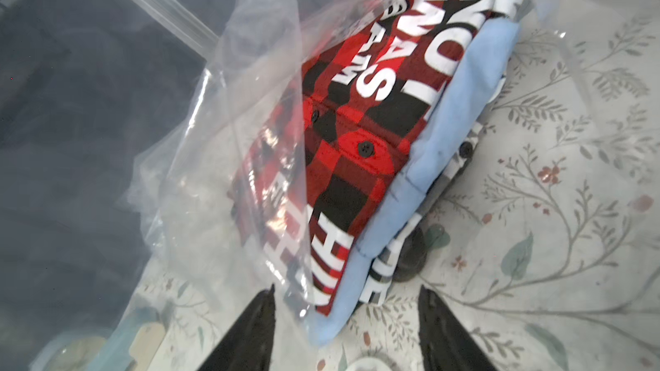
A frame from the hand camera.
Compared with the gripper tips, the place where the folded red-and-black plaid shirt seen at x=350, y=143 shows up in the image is higher.
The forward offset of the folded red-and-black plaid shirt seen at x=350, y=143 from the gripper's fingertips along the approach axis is 13cm.
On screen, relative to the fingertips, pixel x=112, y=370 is lower.
